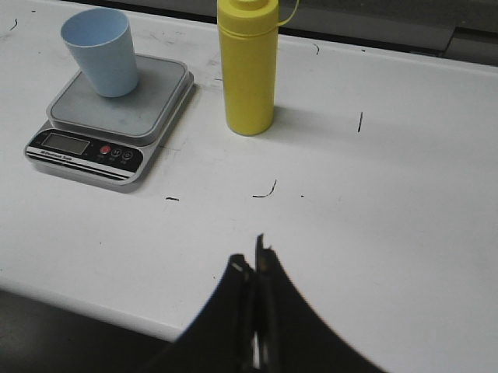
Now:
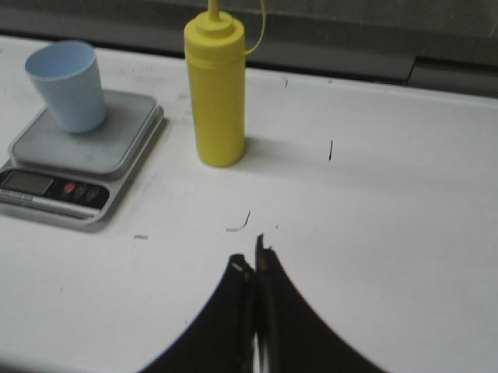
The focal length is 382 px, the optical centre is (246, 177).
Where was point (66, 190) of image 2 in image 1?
[102, 152]
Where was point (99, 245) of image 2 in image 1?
[132, 205]
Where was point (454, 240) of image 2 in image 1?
[479, 217]
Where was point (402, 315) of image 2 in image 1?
[421, 286]
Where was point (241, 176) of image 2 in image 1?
[269, 145]
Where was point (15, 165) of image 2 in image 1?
[54, 126]
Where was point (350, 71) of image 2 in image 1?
[385, 39]
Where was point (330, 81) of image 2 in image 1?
[364, 50]
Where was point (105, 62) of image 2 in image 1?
[136, 25]
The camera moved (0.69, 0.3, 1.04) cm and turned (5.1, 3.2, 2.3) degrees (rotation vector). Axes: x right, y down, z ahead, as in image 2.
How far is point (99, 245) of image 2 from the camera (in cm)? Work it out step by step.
Same point in image 1: (132, 205)
Lens distortion: small
Without the rotation = (132, 205) rotated by (-5.1, -3.2, -2.3) degrees = (109, 246)
Parallax in x = 109 - 99 = 10 px
Pixels from centre = 109 - 246 = -137 px
Depth = (focal length * move right - pixels from centre * move ahead) / parallax = (382 * 0.69 - (-137) * 1.04) / 10 = (263.58 - (-142.48)) / 10 = 406.06 / 10 = 40.6 cm
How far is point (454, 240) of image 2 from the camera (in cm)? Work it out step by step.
Same point in image 1: (479, 217)
Lens distortion: small
Without the rotation = (479, 217) rotated by (-5.1, -3.2, -2.3) degrees = (455, 241)
Parallax in x = 455 - 454 = 1 px, too small to triangulate
Estimated depth ≈ 41.4 cm
